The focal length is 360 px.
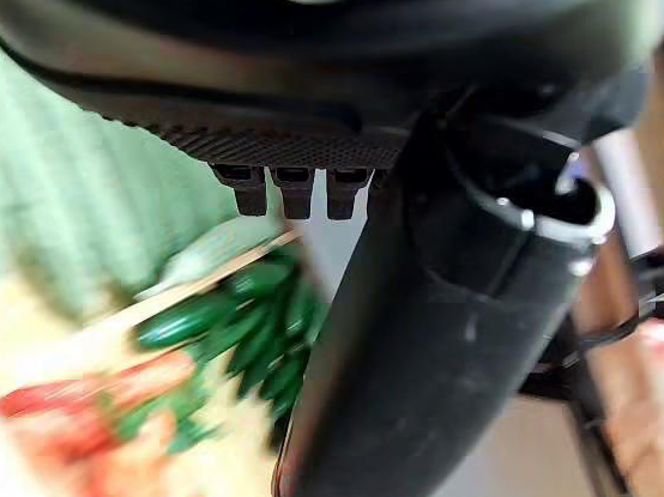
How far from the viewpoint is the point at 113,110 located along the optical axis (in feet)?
0.204

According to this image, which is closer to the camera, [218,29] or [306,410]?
[218,29]

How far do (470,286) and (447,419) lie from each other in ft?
0.091

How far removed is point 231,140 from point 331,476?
0.231 feet

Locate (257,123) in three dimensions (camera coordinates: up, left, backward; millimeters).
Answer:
(21, 13, -62)

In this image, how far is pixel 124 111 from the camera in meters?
0.062

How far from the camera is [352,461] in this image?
0.070 meters

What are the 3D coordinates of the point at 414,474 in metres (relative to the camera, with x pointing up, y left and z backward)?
(-0.044, -0.016, -0.069)

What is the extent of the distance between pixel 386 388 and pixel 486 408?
0.059ft

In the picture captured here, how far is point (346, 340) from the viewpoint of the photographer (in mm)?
64

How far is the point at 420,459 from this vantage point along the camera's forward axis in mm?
68

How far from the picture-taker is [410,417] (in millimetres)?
64

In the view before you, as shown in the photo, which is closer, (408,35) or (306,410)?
(408,35)

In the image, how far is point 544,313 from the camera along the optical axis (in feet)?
0.180

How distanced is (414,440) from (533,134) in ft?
0.179

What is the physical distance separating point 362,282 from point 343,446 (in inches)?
1.32

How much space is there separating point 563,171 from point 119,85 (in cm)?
6.6

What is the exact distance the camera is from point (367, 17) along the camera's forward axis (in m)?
0.043

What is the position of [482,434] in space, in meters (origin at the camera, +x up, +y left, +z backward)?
(-0.035, -0.029, -0.068)

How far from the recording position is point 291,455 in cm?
8.2
